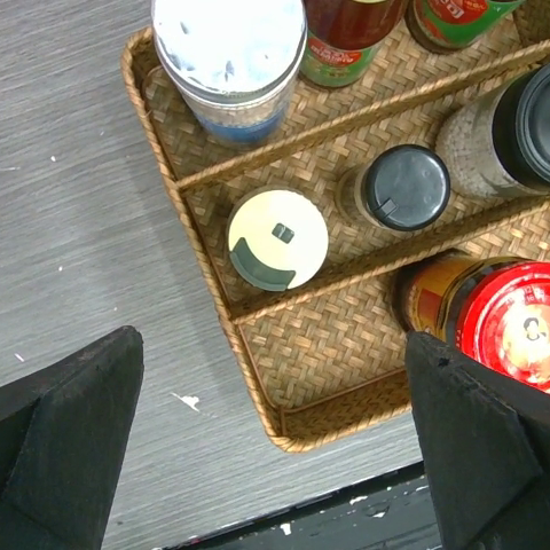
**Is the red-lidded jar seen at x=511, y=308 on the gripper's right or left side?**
right

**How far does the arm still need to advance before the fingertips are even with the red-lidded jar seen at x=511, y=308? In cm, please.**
4.2

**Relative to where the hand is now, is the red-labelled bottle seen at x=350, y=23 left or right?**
right

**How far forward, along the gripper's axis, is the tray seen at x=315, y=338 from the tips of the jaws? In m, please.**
0.109

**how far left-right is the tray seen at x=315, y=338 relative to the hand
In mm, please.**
right: 27

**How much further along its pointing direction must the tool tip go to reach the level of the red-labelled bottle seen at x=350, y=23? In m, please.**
0.147

